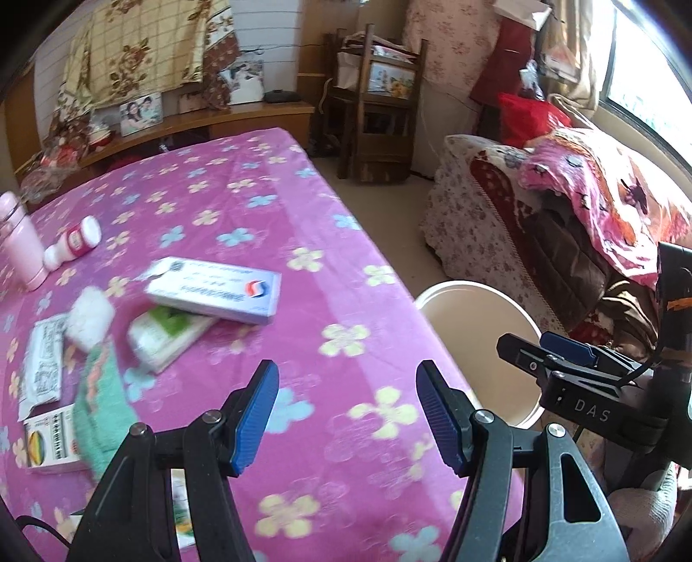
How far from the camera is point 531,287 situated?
56.3 cm

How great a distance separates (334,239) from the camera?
0.32 meters

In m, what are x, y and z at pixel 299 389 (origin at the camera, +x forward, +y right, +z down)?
(0.194, -0.036, 0.071)

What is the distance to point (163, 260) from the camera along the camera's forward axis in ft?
0.65

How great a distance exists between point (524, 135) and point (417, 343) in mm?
923

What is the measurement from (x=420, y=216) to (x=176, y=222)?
44.61 inches

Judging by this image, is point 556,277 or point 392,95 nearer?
point 556,277

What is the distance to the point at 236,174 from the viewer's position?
1.369 ft

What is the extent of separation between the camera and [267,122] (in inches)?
43.60

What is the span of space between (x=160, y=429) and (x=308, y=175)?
431 millimetres

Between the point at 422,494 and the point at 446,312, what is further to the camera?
the point at 446,312

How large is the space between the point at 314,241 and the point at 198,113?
4.628 feet

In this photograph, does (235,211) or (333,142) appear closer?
(235,211)

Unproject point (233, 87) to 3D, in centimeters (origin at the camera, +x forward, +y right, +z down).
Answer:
(105.4, -63.3, -119.3)

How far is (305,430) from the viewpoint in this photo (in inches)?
6.82

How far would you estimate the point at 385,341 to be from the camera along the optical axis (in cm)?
23.2

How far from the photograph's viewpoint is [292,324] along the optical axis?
0.23m

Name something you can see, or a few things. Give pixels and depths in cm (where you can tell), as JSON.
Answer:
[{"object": "pink bottle", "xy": [19, 246]}, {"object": "printed sachet", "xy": [41, 368]}, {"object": "white wad", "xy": [88, 317]}, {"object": "white carton", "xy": [214, 288], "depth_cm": 19.9}, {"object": "green-and-white packet", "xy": [166, 335], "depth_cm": 18.7}, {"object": "pink flowered counter", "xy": [268, 225], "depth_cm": 32.0}]
